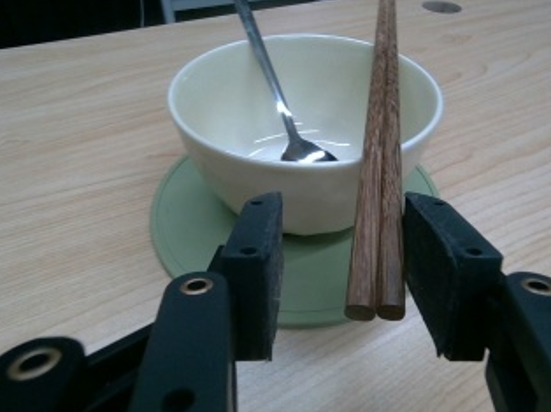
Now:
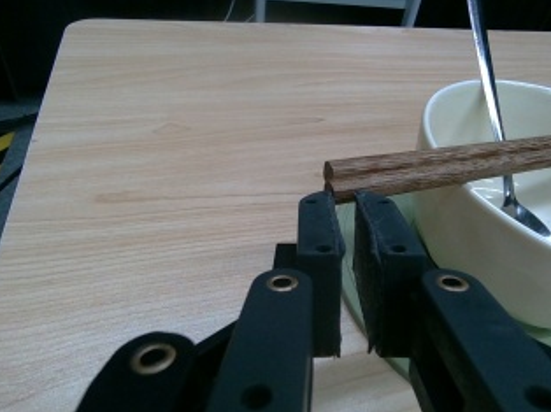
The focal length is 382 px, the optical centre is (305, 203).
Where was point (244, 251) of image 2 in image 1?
[69, 234]
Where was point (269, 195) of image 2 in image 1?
[100, 183]
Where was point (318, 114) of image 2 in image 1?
[160, 104]
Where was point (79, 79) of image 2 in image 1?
out of view
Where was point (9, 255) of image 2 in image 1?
out of view
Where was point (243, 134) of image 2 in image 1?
[81, 135]
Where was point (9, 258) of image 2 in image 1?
out of view
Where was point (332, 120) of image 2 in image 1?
hidden
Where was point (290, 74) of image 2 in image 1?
[138, 74]
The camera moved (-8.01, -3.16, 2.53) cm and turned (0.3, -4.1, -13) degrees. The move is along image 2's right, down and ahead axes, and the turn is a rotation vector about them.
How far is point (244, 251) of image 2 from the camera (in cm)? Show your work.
Match in image 1: (69, 234)
Lens distortion: small
Corrected for the turn = (69, 234) rotated by (-0.3, 4.1, 13) degrees = (104, 186)
Disparity in x = 104 - 244 = -140 px
Pixels from centre = 104 - 305 = -201 px
Depth = (focal length * move right - pixels from centre * move ahead) / disparity = (382 * (-8.01) - (-201) * 2.53) / (-140) = (-3059.82 - (-508.53)) / (-140) = -2551.29 / (-140) = 18.2 cm
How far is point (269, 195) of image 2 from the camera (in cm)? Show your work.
Match in image 1: (100, 183)
Lens distortion: small
Corrected for the turn = (100, 183) rotated by (-0.3, 4.1, 13) degrees = (143, 145)
Disparity in x = 143 - 269 = -126 px
Pixels from centre = 143 - 305 = -162 px
Depth = (focal length * move right - pixels from centre * move ahead) / disparity = (382 * (-8.01) - (-162) * 2.53) / (-126) = (-3059.82 - (-409.86)) / (-126) = -2649.96 / (-126) = 21.0 cm
